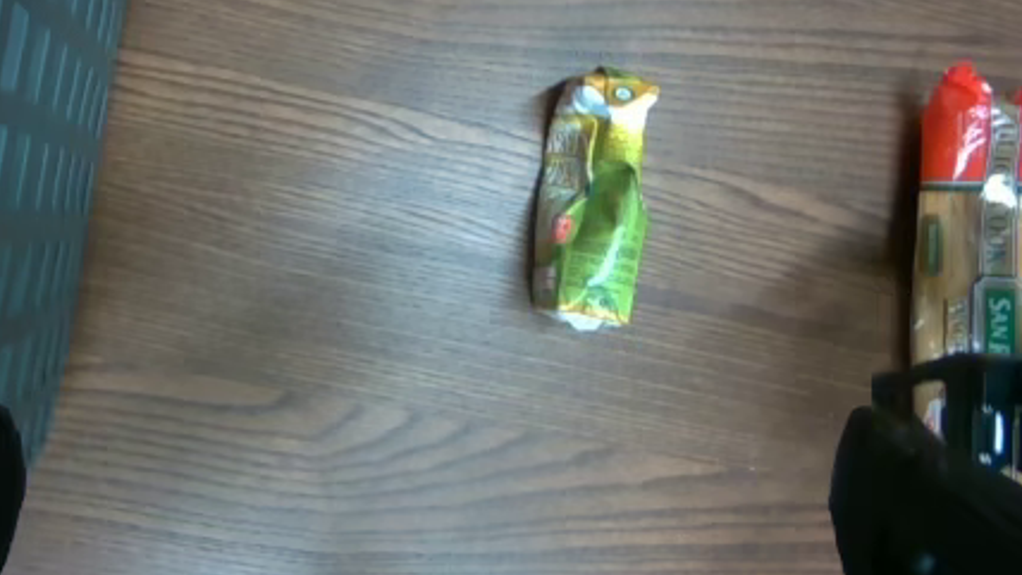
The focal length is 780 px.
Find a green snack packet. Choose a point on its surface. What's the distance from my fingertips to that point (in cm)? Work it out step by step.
Where the fingertips would meet: pixel (410, 448), depth ~ 9.5 cm
Green snack packet: pixel (590, 211), depth ~ 39.3 cm
Ahead = object depth - fingertip depth = 39.3 - 9.5 = 29.8 cm
Right of the fingertips ~ 8.8 cm
Down from the fingertips ~ -1.5 cm
Straight-line distance = sqrt(ahead**2 + right**2 + down**2) = sqrt(29.8**2 + 8.8**2 + (-1.5)**2) = 31.1 cm
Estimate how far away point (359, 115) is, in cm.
42.8
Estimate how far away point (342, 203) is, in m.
0.42
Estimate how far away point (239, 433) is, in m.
0.41
